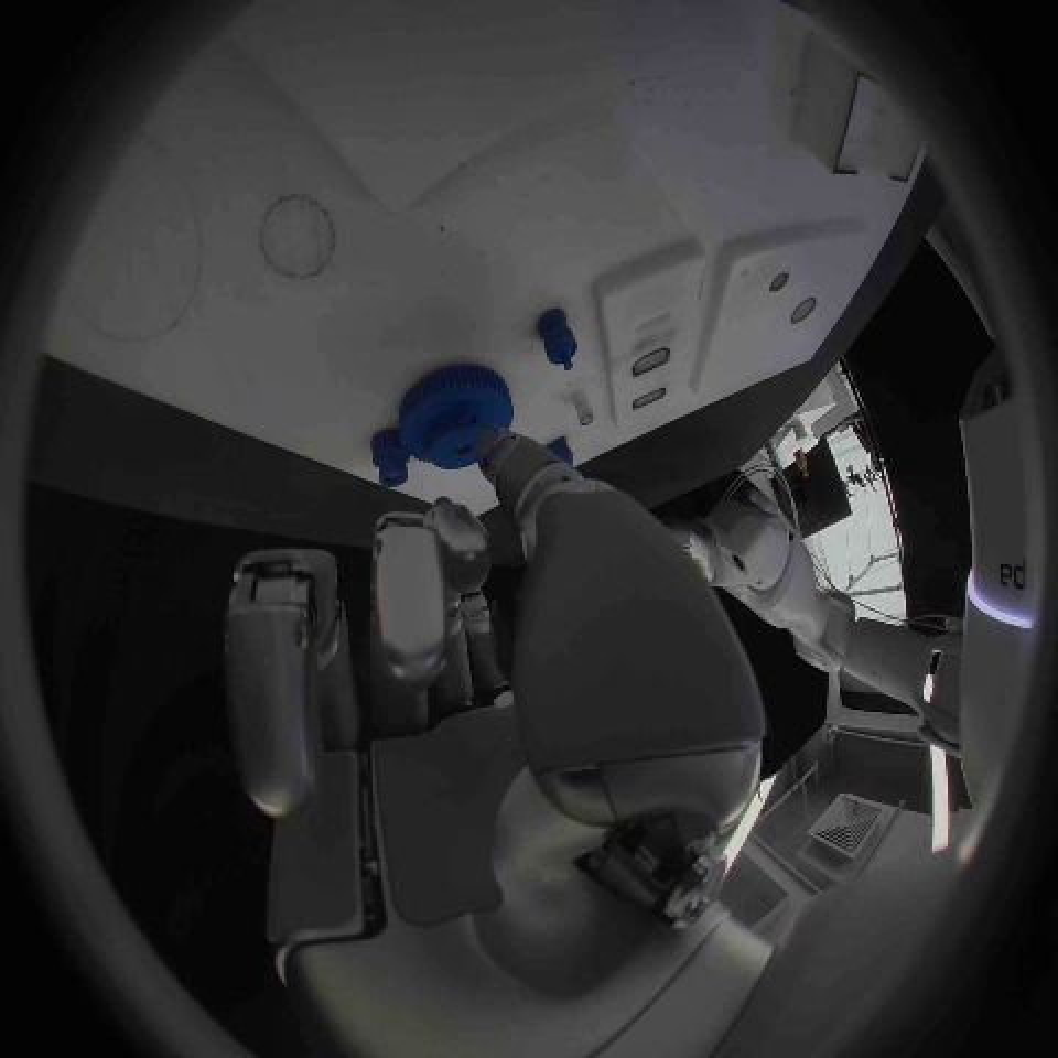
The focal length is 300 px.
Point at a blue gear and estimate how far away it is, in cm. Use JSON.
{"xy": [446, 413], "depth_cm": 13.2}
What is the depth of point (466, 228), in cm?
7.5
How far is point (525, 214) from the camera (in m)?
0.076
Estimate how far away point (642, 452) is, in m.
0.299
